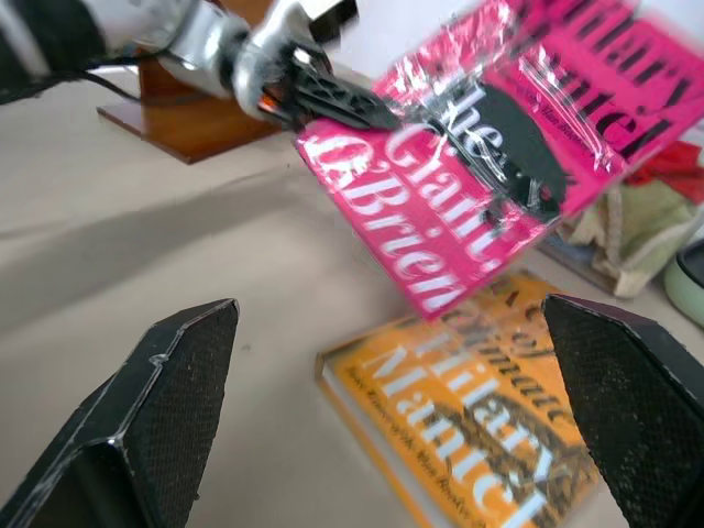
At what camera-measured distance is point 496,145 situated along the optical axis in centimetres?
25.9

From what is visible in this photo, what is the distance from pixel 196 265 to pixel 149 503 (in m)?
0.31

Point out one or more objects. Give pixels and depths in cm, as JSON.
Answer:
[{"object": "lifted book", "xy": [494, 142], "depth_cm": 26.0}]

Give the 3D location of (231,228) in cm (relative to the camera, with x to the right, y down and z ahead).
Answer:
(-10.5, -3.1, 39.7)

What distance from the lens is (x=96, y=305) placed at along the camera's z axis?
0.30m

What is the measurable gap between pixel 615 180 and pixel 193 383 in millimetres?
252

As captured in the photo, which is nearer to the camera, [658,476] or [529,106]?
[658,476]

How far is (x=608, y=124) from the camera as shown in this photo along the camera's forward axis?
0.24 metres

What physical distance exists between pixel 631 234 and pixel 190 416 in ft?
1.49

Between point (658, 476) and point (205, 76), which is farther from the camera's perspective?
point (205, 76)

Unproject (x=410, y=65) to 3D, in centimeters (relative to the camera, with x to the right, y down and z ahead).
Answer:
(4.4, -13.4, 29.4)

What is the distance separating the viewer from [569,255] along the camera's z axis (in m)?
0.44

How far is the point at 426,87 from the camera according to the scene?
0.28 m

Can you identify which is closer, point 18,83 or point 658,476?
point 658,476

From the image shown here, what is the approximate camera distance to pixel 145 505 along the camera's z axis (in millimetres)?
61

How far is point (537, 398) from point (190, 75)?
0.34m

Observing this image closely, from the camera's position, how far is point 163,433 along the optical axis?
65mm

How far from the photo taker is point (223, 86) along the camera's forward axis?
0.33 meters
